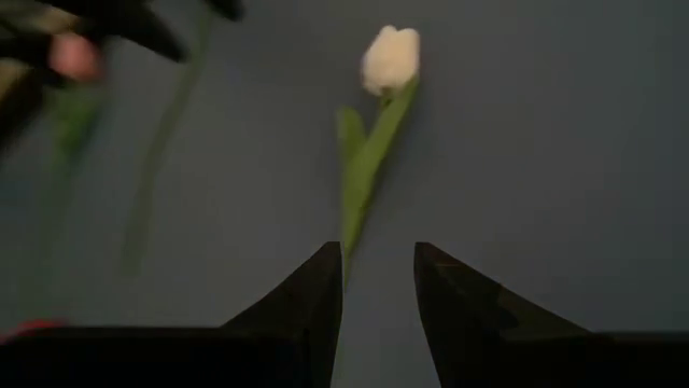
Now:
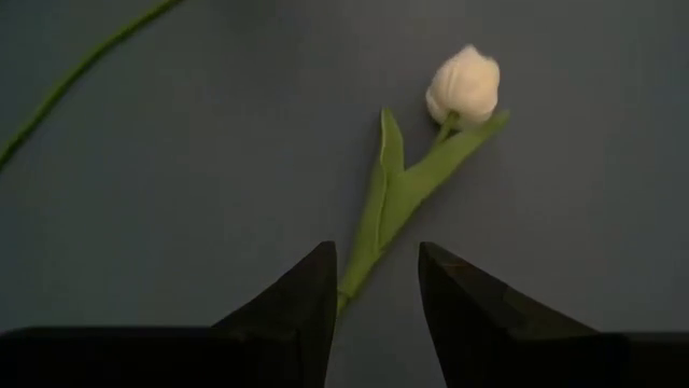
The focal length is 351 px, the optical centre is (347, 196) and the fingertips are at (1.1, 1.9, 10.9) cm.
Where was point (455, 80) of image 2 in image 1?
[376, 63]
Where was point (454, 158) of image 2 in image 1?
[392, 126]
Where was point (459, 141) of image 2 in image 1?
[392, 110]
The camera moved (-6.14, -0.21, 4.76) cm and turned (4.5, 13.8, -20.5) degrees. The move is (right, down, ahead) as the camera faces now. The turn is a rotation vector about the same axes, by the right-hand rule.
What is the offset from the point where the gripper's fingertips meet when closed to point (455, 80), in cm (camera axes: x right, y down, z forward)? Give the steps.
In image 1: (376, 63)
Lens distortion: small
Without the rotation = (376, 63) rotated by (-4.5, -13.8, 20.5) degrees = (332, 97)
Shift in x = 332 - 455 = -123 px
Pixels from centre = 332 - 347 = -15 px
Depth = (focal length * move right - pixels from centre * move ahead) / shift = (351 * (-6.14) - (-15) * 4.76) / (-123) = (-2155.14 - (-71.4)) / (-123) = -2083.74 / (-123) = 16.9 cm
Right of the camera = (x - centre x) * depth / focal length = (455 - 347) * 16.9 / 351 = 5.2 cm
Down from the camera = (y - centre y) * depth / focal length = (80 - 196) * 16.9 / 351 = -5.6 cm
From the fingertips = (right, down, depth) - fingertips = (5.2, -5.6, 16.9) - (1.1, 1.9, 10.9) = (4.1, -7.5, 6.0) cm
Would the fingertips close on that exact spot? no
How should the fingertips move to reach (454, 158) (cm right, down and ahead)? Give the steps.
In image 1: (392, 126)
Lens distortion: small
Without the rotation = (392, 126) rotated by (-4.5, -13.8, 20.5) degrees = (325, 159)
Shift in x = 325 - 454 = -129 px
Pixels from centre = 325 - 347 = -22 px
Depth = (focal length * move right - pixels from centre * move ahead) / shift = (351 * (-6.14) - (-22) * 4.76) / (-129) = (-2155.14 - (-104.72)) / (-129) = -2050.42 / (-129) = 15.9 cm
Right of the camera = (x - centre x) * depth / focal length = (454 - 347) * 15.9 / 351 = 4.8 cm
Down from the camera = (y - centre y) * depth / focal length = (158 - 196) * 15.9 / 351 = -1.7 cm
From the fingertips = (right, down, depth) - fingertips = (4.8, -1.7, 15.9) - (1.1, 1.9, 10.9) = (3.7, -3.6, 5.0) cm
Would the fingertips close on that exact spot? no
